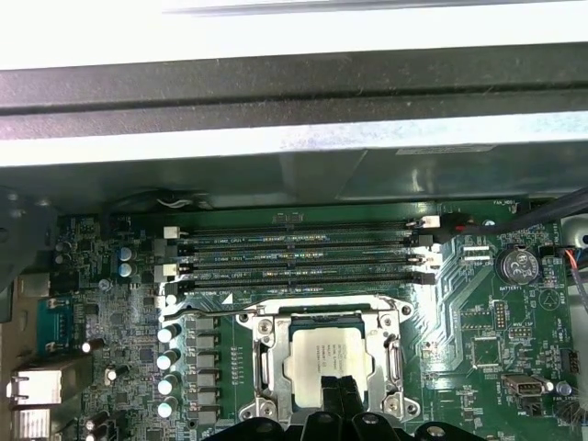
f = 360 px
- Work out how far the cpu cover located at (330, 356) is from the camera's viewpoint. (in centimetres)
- Depth: 20.1 cm.
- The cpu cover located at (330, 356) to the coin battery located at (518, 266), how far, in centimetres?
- Around 11.9 cm.
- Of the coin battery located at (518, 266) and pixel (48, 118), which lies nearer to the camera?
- Pixel (48, 118) is nearer.
